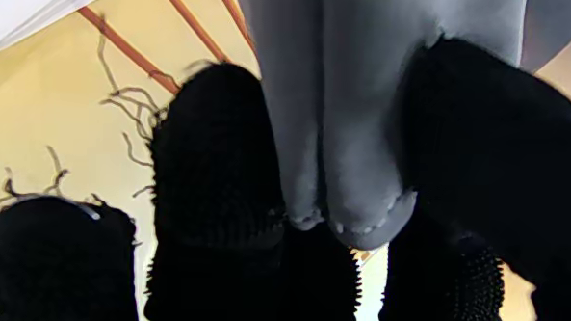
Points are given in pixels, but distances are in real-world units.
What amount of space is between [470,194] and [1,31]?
0.48 metres

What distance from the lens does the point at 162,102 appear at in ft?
1.83

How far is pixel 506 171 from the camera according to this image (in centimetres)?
6.2

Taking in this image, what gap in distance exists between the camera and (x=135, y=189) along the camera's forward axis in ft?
1.72

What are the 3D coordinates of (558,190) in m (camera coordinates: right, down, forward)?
(0.030, 0.003, 0.056)

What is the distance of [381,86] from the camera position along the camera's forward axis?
76 millimetres

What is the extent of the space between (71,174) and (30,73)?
0.10m

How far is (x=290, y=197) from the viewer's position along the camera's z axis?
90 mm

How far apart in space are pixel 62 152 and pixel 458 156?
49.7 centimetres

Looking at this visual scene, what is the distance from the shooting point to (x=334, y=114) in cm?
7.9

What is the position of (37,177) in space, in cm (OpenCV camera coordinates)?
(-22.9, 1.7, 49.3)

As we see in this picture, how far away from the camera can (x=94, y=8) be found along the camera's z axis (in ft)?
1.81

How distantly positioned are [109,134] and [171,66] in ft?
0.33

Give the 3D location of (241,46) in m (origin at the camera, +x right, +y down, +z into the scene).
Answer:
(-0.049, -0.128, 0.608)

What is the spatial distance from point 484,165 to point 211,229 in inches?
1.75

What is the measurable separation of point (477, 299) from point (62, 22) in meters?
0.53

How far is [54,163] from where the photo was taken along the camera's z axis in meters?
0.50

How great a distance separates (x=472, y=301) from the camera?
0.11 meters
